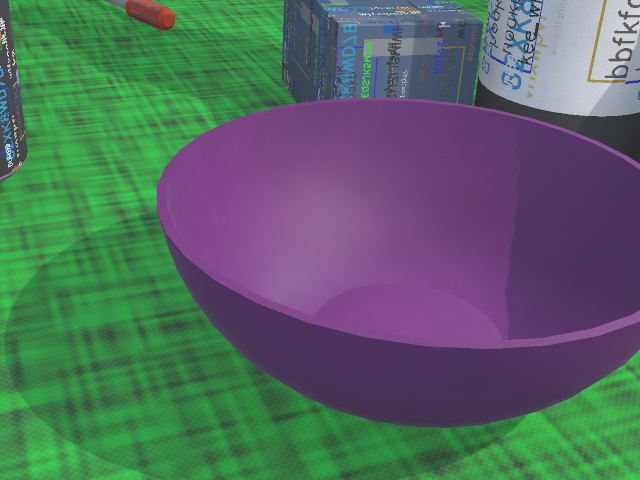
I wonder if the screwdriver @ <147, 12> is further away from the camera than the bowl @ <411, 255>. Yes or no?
yes
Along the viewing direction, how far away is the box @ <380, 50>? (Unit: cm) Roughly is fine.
Roughly 42 cm.
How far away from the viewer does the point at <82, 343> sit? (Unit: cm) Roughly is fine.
That's 29 cm.
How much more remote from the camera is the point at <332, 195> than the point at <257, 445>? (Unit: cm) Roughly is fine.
Something like 9 cm.
